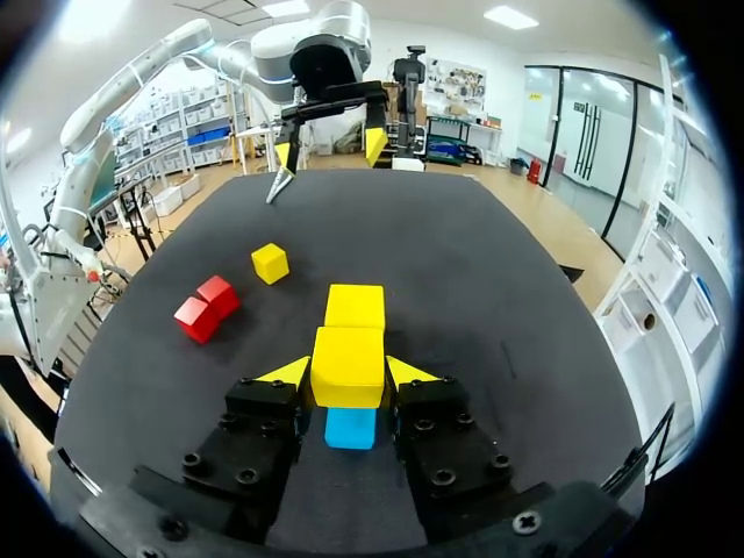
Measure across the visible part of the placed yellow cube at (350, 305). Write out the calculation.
Actual size ≈ 3.0 cm
Edges: (326, 304), (383, 307)
Apparent size = √((383 - 326)² + (307 - 304)²) = 57 px
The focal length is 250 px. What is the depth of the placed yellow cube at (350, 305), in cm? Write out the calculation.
Depth = focal length × actual size / apparent size = 250 × 3.0 / 57 = 13.2 cm
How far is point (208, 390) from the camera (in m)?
0.166
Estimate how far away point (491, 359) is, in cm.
19.2
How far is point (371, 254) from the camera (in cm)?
31.5
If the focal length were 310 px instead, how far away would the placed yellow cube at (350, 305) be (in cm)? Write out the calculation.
Depth = focal length × actual size / apparent size = 310 × 3.0 / 57 = 16.3 cm
